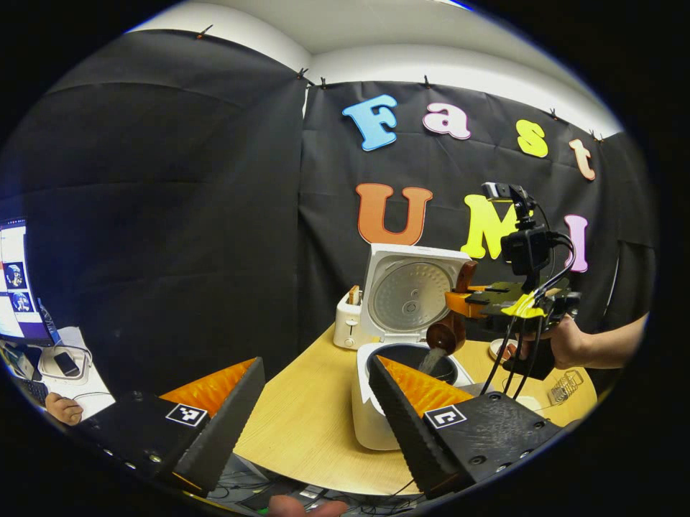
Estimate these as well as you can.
Prompt: Would you say the surface at (x=423, y=100) or the dark inner pot near (x=410, y=354) is farther from the camera? Reply in plain English.
Response: It would be the surface at (x=423, y=100).

Prompt: what is distance of the toaster near (x=347, y=323) to the camera
Reply in plain English.
Response: About 65.7cm from the camera.

Prompt: Depth of the desk near (x=306, y=423) from the viewer? Reply in plain English.
Response: 33.6cm, roughly.

Prompt: How far is the desk near (x=306, y=423) from the rice cooker near (x=374, y=416)? Reply in plain English.
Response: roughly 19.2cm

Prompt: which one is more distant the surface at (x=283, y=393) or the rice cooker near (x=374, y=416)
Reply in plain English.
Response: It would be the surface at (x=283, y=393).

Prompt: Depth reading at the surface at (x=456, y=149)? Reply in plain English.
Response: Roughly 78.6cm from the viewpoint.

